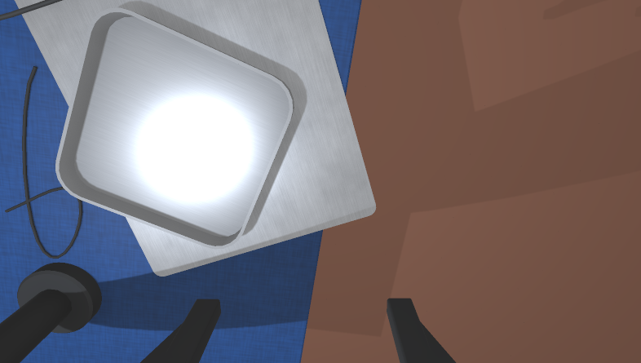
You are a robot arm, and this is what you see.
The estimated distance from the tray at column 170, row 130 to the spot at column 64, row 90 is 11.7 cm.
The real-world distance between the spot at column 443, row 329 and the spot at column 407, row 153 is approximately 67.3 cm.
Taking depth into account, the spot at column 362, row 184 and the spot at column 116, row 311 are 36.0 cm apart.
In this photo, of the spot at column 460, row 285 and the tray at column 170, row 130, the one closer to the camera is the tray at column 170, row 130.
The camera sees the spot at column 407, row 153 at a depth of 104.2 cm.
